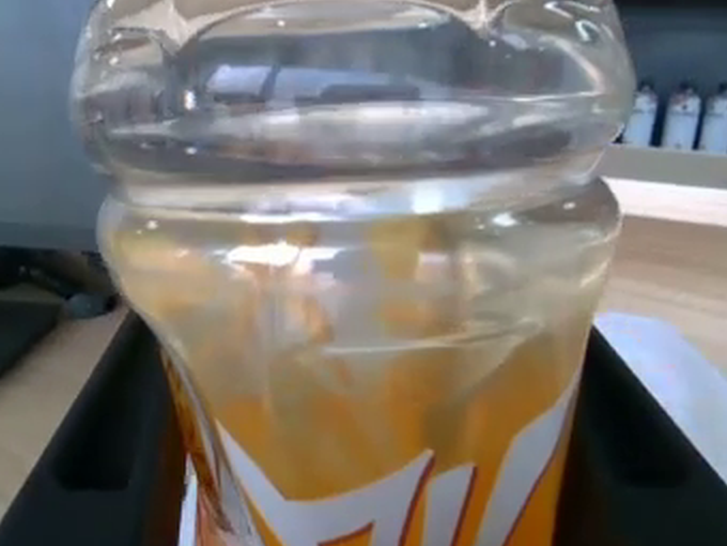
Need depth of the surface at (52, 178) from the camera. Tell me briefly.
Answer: 18.6 inches from the camera.
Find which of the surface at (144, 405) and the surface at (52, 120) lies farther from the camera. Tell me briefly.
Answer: The farther one is the surface at (52, 120).
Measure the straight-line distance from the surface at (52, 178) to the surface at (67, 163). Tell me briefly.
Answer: roughly 0.6 inches
